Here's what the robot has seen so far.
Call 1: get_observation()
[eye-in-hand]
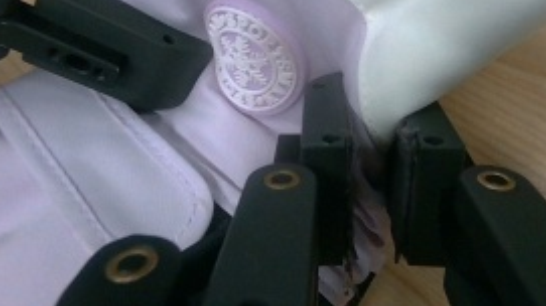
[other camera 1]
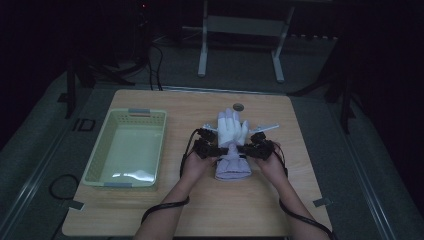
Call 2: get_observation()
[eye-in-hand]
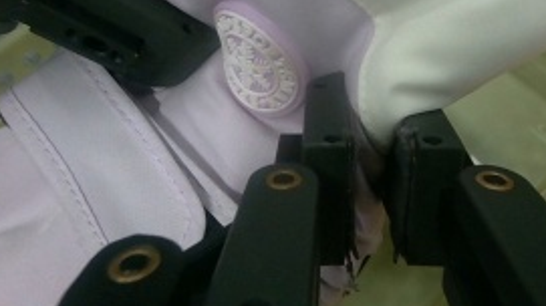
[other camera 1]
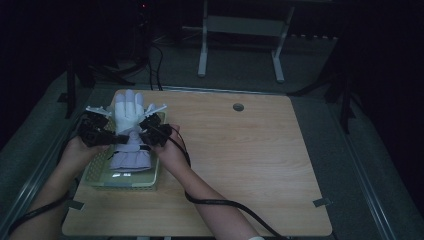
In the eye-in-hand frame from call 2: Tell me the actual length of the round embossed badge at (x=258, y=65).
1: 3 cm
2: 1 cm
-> 1
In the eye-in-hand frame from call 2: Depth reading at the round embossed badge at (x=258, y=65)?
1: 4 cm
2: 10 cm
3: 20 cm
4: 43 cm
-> 2
